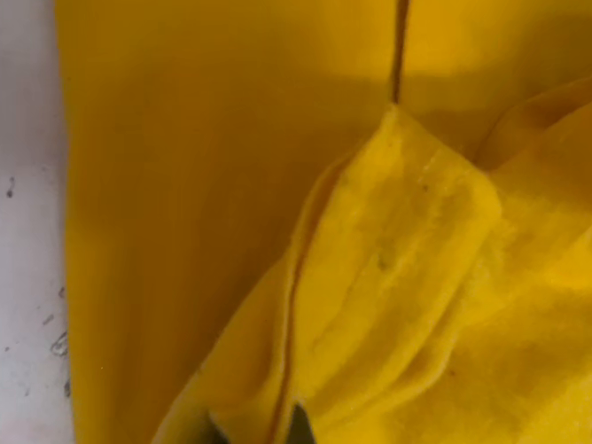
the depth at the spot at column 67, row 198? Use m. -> 0.134
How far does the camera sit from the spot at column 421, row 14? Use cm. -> 15.3
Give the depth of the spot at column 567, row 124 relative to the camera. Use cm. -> 15.4
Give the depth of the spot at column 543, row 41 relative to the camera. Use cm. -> 17.8
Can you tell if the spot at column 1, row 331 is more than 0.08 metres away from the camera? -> yes
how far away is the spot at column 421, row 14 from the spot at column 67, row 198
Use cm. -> 9.8
